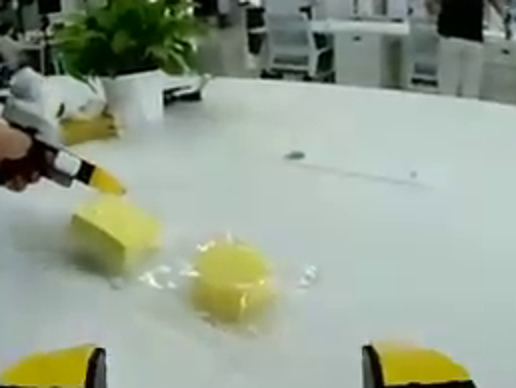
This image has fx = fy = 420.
If someone at the camera is told to take the leftmost of the two, which do they pick, the potted plant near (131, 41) or the round yellow silicone block near (237, 287)?
=> the potted plant
A helper must lay a rope straight from the camera to one object. Which requires the shortest rope, the potted plant or the square yellow silicone block near (117, 233)?
=> the square yellow silicone block
Which way, leftward or rightward in the camera's view, must the square yellow silicone block near (117, 233) be slid to knock into the round yellow silicone block near (237, 287)?
=> rightward
With y measured upward from the image's bottom edge, which of the potted plant or the round yellow silicone block near (237, 287) comes first when sorting by y ascending?
=> the round yellow silicone block
If you ran a tape measure from the lens to each object, which of the potted plant or the round yellow silicone block near (237, 287) would give the larger reading?
=> the potted plant
Rotating the picture 90 degrees counterclockwise, which would sit farther right, the square yellow silicone block near (117, 233) or the potted plant?
=> the square yellow silicone block
